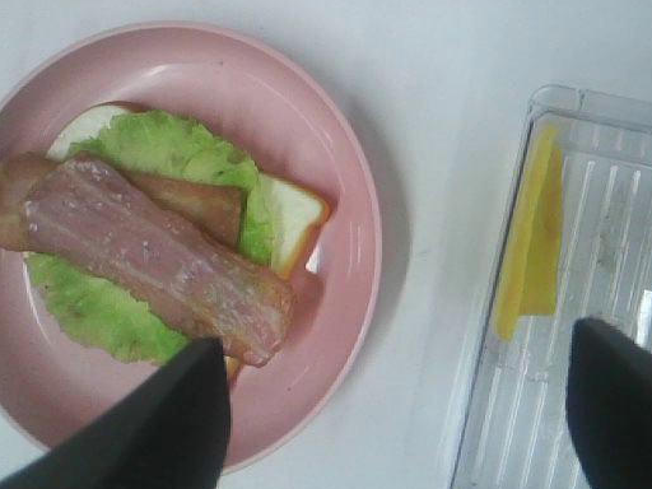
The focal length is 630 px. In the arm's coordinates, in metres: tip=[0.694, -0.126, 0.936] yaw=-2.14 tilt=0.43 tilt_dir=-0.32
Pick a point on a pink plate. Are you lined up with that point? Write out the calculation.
Pink plate: pixel (214, 75)
Where the gripper would land: (419, 292)
Offset right in the image ≈ -0.098 m
Offset up in the image ≈ 0.103 m
Image right, in the arm's axes = (cos(yaw), sin(yaw)) = (cos(-2.14), sin(-2.14)) = (-0.539, -0.842)
Image up, in the arm's axes = (-sin(yaw), cos(yaw)) = (0.842, -0.539)
Move = offset right × image right + offset up × image up = -0.098 × (-0.539, -0.842) + 0.103 × (0.842, -0.539) = (0.140, 0.027) m
Goal = tip + move = (0.694, -0.126) + (0.140, 0.027) = (0.834, -0.099) m
Length of the move = √(0.140² + 0.027²) = 0.143 m
Lined up (within 0.02 m)? 0.143 ≥ 0.02, so no
